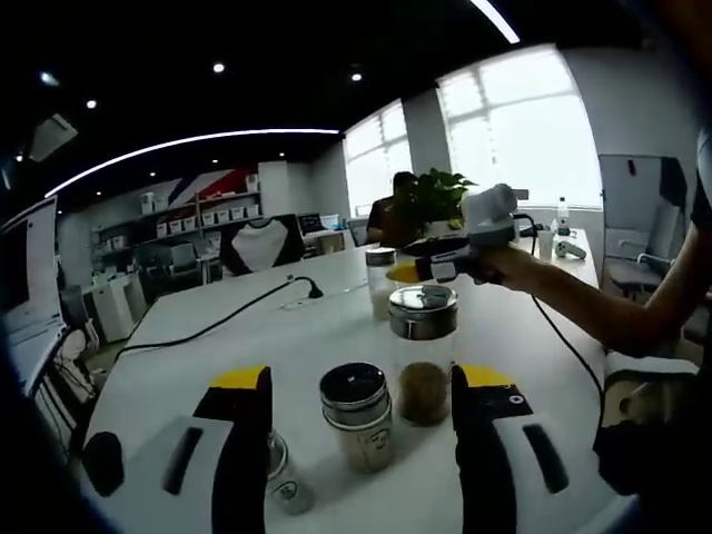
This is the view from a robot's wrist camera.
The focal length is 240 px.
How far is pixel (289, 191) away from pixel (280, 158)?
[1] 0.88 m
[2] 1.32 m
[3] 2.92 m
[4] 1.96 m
1
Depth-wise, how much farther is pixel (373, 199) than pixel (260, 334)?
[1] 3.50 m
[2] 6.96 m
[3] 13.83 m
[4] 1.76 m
1
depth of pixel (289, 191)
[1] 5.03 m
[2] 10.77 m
1
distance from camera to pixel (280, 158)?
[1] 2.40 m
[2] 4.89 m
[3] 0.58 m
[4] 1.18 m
2
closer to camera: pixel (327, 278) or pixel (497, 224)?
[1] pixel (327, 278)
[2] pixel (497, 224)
2
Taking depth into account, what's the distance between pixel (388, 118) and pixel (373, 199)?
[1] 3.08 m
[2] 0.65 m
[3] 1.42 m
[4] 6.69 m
3
